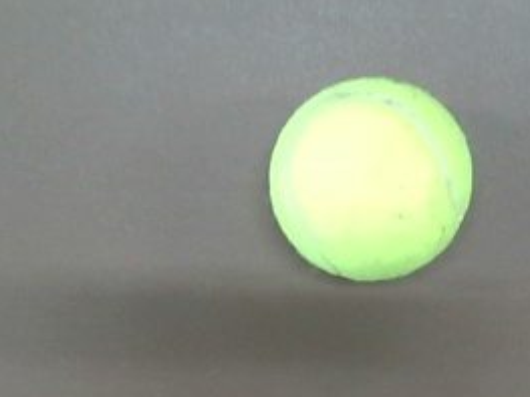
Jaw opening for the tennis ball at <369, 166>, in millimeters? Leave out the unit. 63
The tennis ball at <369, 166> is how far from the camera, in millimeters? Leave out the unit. 232
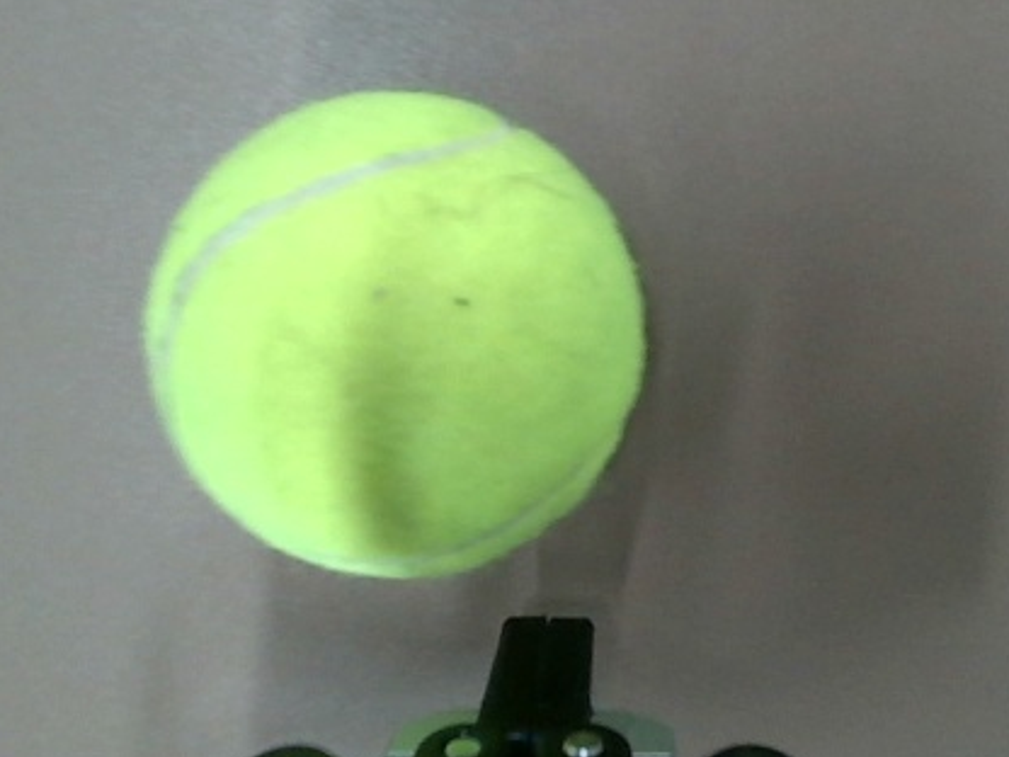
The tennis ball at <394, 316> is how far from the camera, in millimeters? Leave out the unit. 105
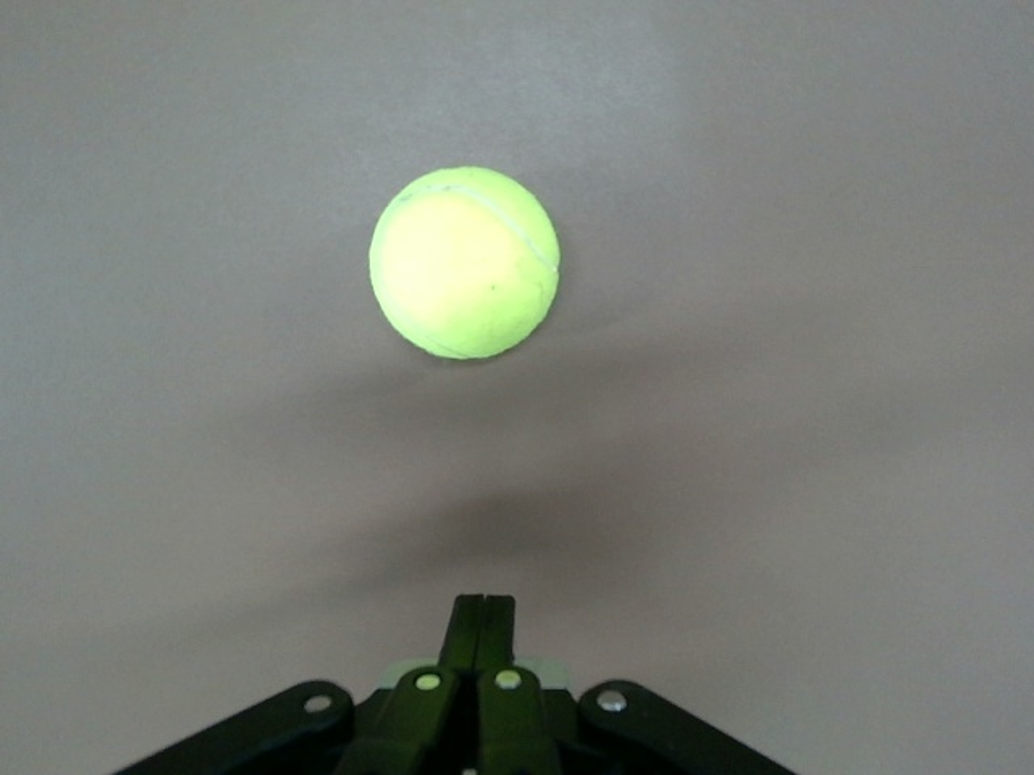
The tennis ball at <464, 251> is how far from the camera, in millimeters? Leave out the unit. 195
